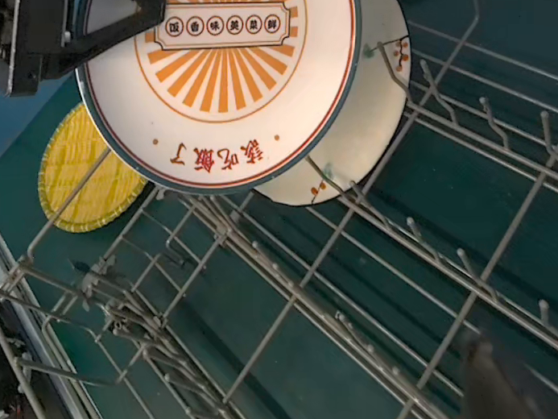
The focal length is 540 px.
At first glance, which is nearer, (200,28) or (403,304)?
(200,28)

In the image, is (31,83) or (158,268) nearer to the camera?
(31,83)

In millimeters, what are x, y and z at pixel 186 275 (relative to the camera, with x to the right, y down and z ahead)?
(-94, 56, 562)

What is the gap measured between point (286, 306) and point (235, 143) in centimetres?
20.4

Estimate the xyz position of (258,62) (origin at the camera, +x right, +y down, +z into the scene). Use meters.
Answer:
(-0.013, -0.086, 0.326)

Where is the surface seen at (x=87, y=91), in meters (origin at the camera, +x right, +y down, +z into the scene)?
(-0.107, -0.061, 0.287)

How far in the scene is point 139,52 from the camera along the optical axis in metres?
0.295

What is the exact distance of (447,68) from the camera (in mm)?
515

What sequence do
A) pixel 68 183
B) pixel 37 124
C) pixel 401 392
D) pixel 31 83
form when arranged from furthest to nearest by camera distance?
1. pixel 37 124
2. pixel 68 183
3. pixel 401 392
4. pixel 31 83

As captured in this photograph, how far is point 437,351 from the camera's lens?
0.454 meters

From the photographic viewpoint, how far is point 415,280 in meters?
0.481

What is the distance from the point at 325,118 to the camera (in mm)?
345

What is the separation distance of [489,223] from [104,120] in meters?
0.322

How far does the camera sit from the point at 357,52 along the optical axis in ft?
1.091

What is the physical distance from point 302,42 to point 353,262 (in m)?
0.225

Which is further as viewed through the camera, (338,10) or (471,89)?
(471,89)

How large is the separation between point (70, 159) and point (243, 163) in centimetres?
41.6

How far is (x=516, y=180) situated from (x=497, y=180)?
0.014m

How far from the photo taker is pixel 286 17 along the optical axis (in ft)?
1.042

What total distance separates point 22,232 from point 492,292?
0.532 metres

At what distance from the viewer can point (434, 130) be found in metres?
0.508

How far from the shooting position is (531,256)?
1.497 feet

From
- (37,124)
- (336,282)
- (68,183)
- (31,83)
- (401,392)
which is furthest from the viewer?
(37,124)
